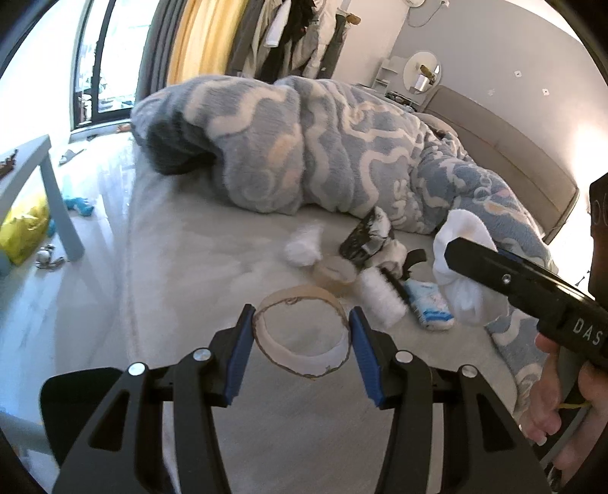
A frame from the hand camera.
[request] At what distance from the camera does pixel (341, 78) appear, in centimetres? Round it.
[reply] 187 centimetres or so.
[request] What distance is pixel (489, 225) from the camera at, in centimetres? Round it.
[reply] Roughly 29 centimetres.
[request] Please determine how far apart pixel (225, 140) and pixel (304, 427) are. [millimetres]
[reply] About 243 millimetres apart.
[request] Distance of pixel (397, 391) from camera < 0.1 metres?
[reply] yes
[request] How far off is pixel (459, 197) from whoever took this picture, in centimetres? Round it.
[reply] Pixel (459, 197) sits about 35 centimetres away.
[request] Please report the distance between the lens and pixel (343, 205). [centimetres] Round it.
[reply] Estimated at 33 centimetres.
